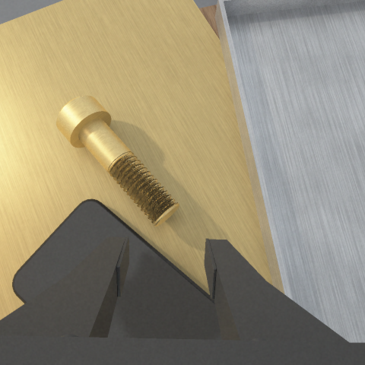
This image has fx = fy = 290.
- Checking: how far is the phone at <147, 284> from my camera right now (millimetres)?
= 165
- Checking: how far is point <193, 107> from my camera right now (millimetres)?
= 206
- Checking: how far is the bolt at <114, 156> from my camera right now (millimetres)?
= 168
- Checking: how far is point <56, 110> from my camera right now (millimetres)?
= 203
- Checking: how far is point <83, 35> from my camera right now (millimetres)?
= 221
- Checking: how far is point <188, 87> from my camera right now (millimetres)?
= 211
